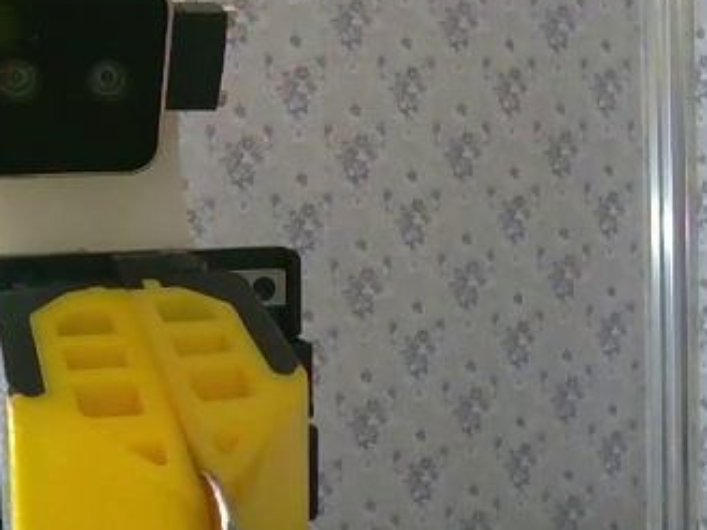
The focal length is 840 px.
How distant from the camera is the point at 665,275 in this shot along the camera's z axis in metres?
0.96

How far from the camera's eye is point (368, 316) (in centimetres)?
83.0

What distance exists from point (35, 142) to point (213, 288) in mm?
49

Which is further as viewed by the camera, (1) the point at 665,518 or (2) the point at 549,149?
(1) the point at 665,518

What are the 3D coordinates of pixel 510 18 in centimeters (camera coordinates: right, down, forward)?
(15.5, -25.0, 88.6)

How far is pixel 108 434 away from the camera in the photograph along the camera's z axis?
118mm

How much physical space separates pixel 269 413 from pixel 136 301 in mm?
42

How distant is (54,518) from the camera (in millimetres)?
116

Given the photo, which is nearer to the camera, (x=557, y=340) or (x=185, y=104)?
(x=185, y=104)

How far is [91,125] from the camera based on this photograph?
0.17 m

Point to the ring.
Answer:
(222, 520)

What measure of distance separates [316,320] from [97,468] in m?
0.69

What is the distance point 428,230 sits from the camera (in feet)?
2.81

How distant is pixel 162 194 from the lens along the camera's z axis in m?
0.19

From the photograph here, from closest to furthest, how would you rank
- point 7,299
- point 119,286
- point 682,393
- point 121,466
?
point 121,466
point 7,299
point 119,286
point 682,393

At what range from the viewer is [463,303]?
2.870 ft

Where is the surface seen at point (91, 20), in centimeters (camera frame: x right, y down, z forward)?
(-5.2, -4.9, 16.3)

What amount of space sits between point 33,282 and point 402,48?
0.70m
